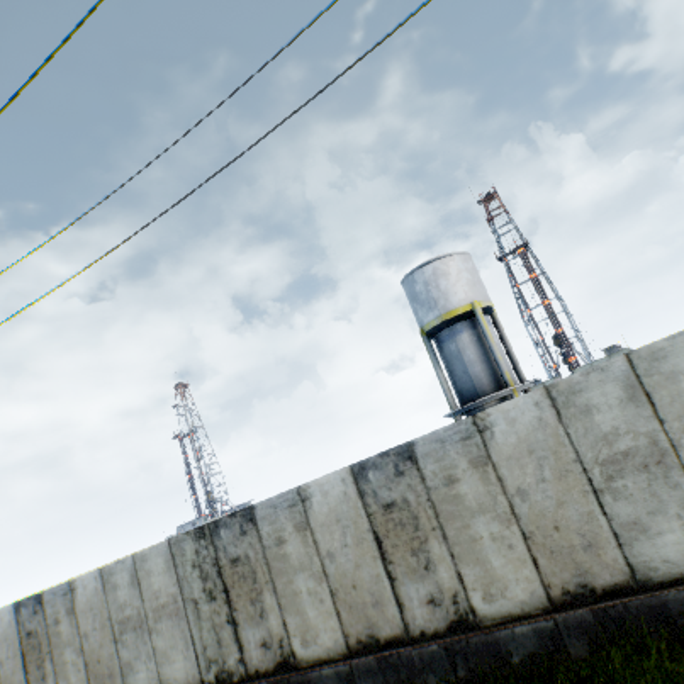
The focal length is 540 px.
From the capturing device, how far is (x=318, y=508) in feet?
32.7

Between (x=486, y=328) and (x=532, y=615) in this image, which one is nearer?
(x=532, y=615)

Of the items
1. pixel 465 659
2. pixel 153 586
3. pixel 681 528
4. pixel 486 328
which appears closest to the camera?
pixel 681 528

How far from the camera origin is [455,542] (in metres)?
8.56

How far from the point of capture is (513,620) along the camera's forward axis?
26.4ft

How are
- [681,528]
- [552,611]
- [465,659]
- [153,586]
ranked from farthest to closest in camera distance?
[153,586] → [465,659] → [552,611] → [681,528]

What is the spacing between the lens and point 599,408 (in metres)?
7.46

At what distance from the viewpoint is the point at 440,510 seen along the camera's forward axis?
8.71 m

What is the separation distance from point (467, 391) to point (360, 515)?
60.6 ft

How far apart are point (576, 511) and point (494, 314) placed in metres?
22.3

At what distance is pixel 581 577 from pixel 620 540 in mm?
784

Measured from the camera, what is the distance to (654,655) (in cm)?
622

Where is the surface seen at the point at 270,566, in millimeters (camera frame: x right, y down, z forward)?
(-1287, 4183, 10506)

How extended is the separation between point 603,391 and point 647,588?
262 cm

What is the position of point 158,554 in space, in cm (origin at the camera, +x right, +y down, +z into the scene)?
(-386, 452, 1215)

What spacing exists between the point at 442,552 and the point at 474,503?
3.24 feet

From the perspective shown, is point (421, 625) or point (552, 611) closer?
point (552, 611)

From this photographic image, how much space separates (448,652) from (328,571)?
2402 millimetres

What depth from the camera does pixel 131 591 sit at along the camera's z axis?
495 inches

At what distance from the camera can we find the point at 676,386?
274 inches

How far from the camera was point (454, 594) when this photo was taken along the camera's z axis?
8543mm

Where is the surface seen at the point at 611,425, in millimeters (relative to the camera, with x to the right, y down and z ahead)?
(3776, 1158, 7376)

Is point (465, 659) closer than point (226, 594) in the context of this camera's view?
Yes
